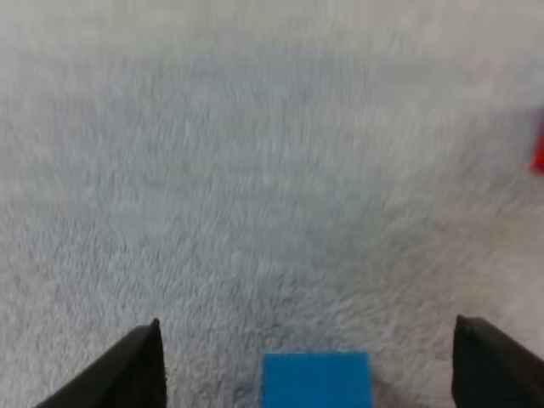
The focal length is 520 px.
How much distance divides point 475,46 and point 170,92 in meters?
0.17

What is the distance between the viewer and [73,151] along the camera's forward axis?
0.29 metres

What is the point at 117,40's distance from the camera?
0.32 meters

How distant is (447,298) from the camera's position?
23.1 centimetres

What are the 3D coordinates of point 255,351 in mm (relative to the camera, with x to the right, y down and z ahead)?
(-10, 62, 232)

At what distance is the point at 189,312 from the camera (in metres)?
0.24

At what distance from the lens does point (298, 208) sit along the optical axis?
0.840 ft

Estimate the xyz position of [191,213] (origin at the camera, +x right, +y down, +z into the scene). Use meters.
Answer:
(-0.044, 0.001, 0.262)

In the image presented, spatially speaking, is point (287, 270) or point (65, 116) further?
point (65, 116)

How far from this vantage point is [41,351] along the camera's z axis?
0.24m

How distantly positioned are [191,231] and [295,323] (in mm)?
70

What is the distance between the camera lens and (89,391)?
0.271 feet

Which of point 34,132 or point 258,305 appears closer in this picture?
point 258,305

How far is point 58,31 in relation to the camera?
32.4cm

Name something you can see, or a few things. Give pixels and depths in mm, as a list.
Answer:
- blue cube (316, 379): 183 mm

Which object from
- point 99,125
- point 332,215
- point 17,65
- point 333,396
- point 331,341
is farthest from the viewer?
point 17,65

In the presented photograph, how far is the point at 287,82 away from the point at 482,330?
0.21 m

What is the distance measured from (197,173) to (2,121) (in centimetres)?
12.5
